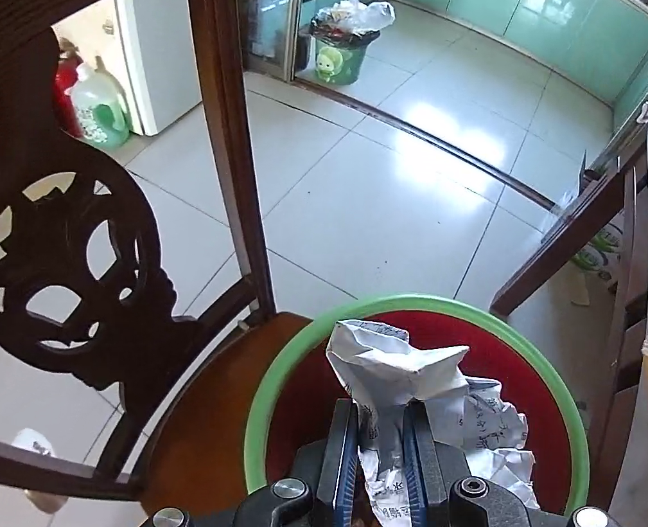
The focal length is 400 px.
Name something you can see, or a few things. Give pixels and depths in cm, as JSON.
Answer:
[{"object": "crumpled white paper", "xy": [417, 392], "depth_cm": 10.3}, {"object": "dark wooden chair", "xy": [64, 244], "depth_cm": 24.1}, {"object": "small green bin", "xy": [343, 58], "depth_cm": 145.6}]

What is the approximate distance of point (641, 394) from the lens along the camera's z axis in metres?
0.208

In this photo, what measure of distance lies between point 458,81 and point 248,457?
1.936m

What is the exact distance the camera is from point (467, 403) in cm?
12.4

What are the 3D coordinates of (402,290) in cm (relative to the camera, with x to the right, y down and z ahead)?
(21.6, 7.2, 106.5)

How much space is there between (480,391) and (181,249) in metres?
1.076

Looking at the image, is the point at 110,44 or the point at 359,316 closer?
the point at 359,316

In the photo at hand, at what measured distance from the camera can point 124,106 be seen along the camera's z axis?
1214 mm

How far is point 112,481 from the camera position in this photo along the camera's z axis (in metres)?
0.362

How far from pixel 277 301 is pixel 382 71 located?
1252 mm

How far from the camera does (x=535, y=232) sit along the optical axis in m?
1.226

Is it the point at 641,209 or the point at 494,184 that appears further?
the point at 494,184

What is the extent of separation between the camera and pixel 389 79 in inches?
64.61

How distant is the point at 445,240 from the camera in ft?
3.832

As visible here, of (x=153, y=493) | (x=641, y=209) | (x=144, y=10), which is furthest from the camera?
(x=144, y=10)

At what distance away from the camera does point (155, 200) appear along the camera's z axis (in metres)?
1.178

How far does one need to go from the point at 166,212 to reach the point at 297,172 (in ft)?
1.430

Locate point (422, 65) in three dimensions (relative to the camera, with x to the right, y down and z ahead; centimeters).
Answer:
(45.7, -101.0, 176.3)
